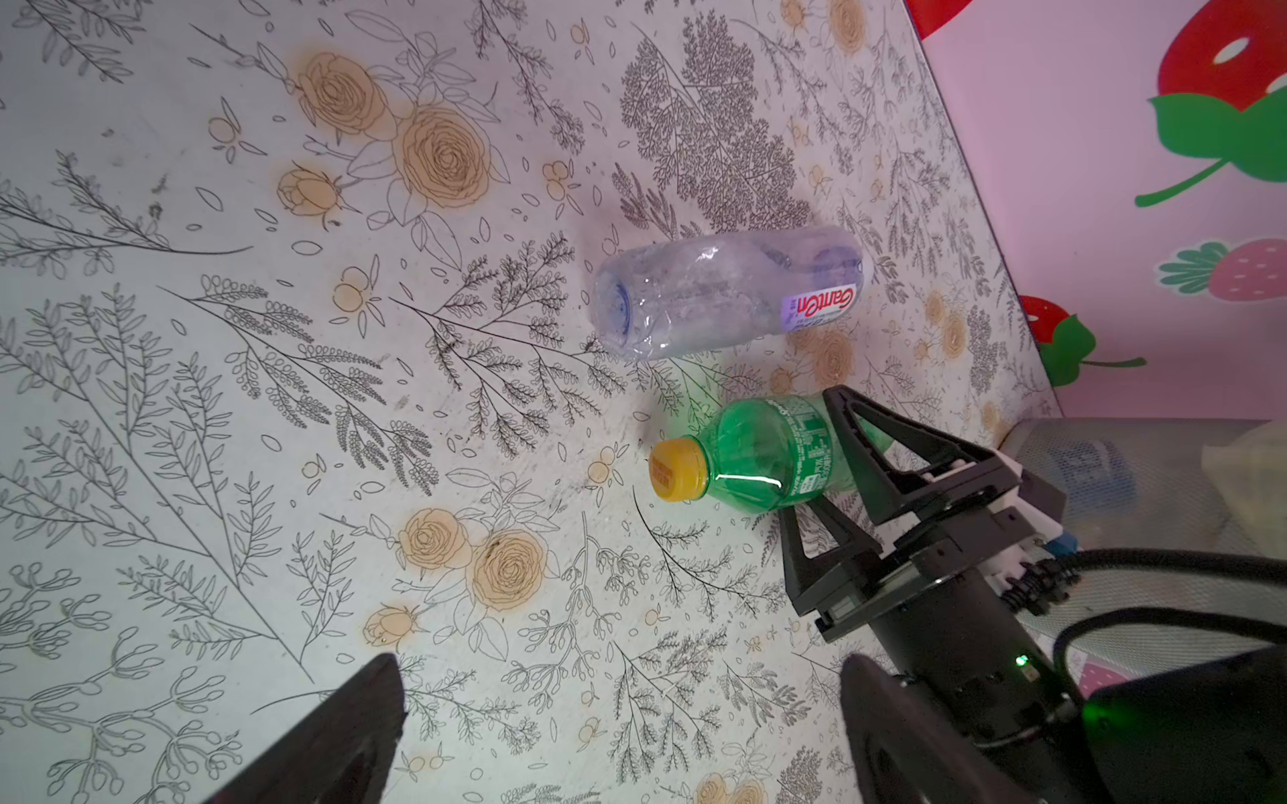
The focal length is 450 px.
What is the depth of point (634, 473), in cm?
26.1
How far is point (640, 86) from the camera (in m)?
0.243
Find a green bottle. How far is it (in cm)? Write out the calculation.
Location: (760, 451)
Opposite edges: (731, 403), (761, 513)
Size in the image = √((761 - 731)² + (513 - 403)²) = 114 px
True size ≈ 5.8 cm
Depth = focal length · true size / size in the image = 450 · 5.8 / 114 = 22.9 cm
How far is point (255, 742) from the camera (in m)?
0.183
